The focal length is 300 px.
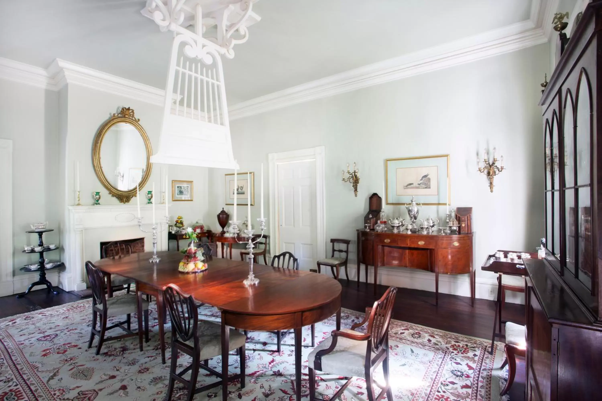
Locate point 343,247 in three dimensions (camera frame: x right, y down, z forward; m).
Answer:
(0.73, 0.81, 5.21)

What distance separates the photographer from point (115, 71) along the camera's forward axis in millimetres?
4973

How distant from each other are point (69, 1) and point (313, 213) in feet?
14.1

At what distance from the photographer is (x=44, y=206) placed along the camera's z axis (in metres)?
5.01

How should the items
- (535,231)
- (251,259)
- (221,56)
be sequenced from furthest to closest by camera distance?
(221,56) > (535,231) > (251,259)

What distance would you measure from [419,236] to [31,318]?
495 cm

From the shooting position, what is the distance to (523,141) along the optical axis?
3756 millimetres

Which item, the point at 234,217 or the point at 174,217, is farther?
the point at 174,217

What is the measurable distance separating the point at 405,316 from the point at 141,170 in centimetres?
517

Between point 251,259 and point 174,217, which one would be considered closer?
point 251,259

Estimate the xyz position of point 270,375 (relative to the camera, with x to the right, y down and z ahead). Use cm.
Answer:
(-25, 141, 243)

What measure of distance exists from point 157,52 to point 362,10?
2.93 metres

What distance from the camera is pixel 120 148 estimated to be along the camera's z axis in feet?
17.9

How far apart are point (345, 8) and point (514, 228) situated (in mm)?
3367

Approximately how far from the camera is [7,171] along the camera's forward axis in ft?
15.1

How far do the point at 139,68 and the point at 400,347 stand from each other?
5392mm

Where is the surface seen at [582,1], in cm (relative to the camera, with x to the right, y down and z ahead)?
(221, -157, 237)

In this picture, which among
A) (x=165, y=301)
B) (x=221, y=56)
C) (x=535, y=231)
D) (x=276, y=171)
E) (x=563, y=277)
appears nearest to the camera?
(x=563, y=277)

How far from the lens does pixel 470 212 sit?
397cm

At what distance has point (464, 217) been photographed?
155 inches

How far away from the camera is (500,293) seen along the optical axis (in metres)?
2.79

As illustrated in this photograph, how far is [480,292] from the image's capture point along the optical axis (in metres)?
4.05
